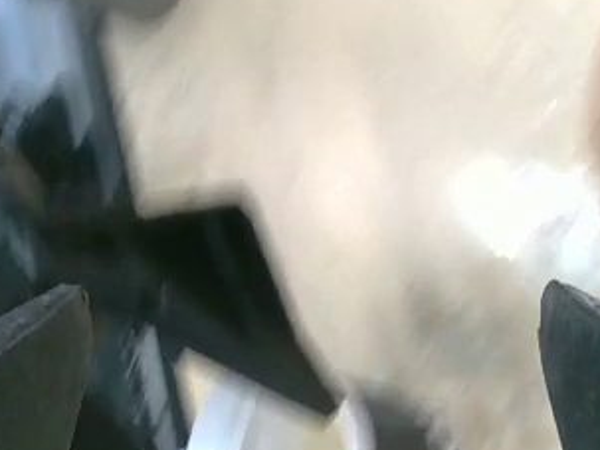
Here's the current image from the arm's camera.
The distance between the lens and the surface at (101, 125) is 652 millimetres.
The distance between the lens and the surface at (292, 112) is 515 millimetres.
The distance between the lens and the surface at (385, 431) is 328 millimetres.
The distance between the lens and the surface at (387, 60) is 471 millimetres.
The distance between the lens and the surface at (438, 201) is 427 millimetres.
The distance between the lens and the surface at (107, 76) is 668 millimetres.
